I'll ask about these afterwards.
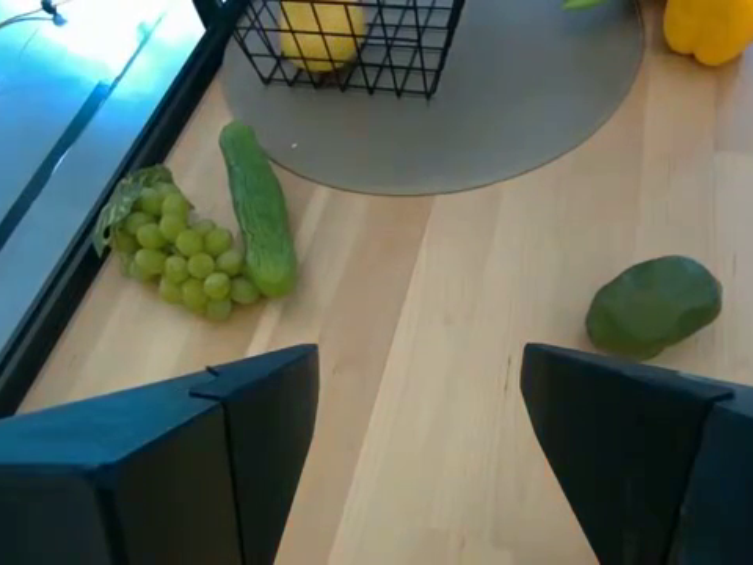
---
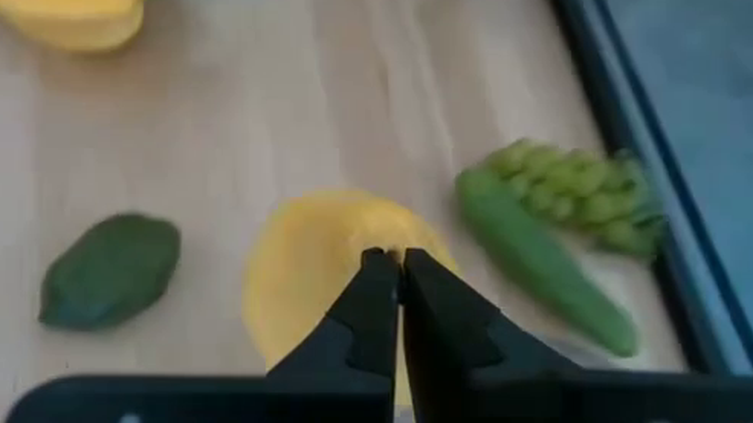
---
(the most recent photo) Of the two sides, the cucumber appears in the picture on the right.
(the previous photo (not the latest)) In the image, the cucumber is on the left.
